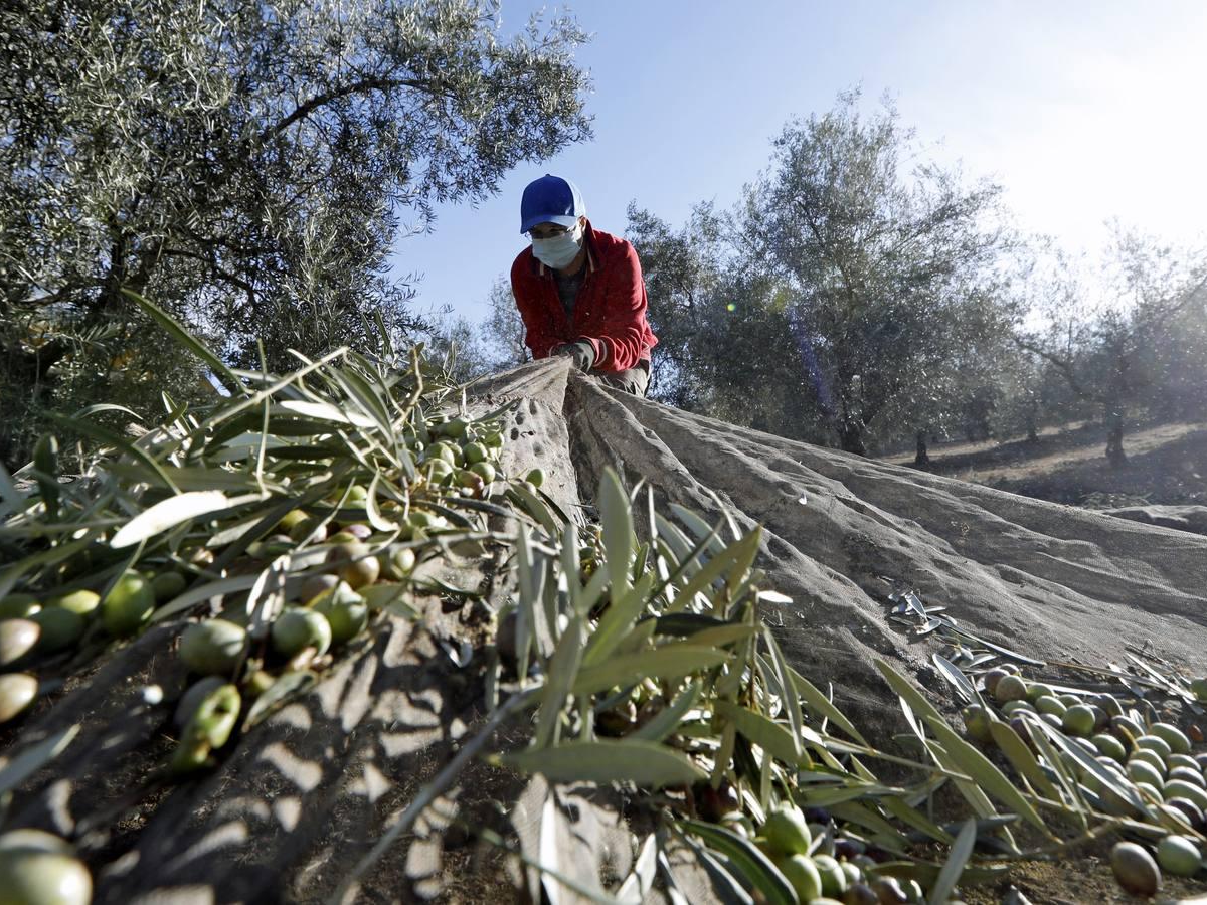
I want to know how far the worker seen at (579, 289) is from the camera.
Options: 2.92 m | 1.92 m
2.92 m
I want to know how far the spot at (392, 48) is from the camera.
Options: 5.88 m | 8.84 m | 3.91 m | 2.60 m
3.91 m
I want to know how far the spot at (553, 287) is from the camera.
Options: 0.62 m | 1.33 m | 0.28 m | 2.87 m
2.87 m
